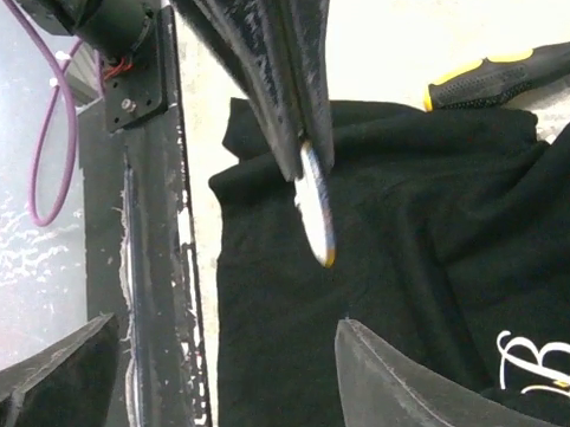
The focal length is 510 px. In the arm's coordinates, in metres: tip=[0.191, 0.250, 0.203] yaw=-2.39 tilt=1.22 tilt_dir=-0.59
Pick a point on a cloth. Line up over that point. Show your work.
Cloth: pixel (516, 238)
Going straight down, the gripper lands at: (404, 373)
Gap right in the image ≈ 0.069 m
Gap up in the image ≈ 0.071 m
Image right, in the arm's axes = (cos(yaw), sin(yaw)) = (cos(-2.39), sin(-2.39)) = (-0.731, -0.683)
Image up, in the arm's axes = (-sin(yaw), cos(yaw)) = (0.683, -0.731)
Move = gap right × image right + gap up × image up = 0.069 × (-0.731, -0.683) + 0.071 × (0.683, -0.731) = (-0.002, -0.099) m
Goal = tip + move = (0.191, 0.250) + (-0.002, -0.099) = (0.189, 0.151) m
Distance to move = √((-0.002)² + (-0.099)²) = 0.099 m
Lined up already (within 0.02 m)? 0.099 ≥ 0.02, so no
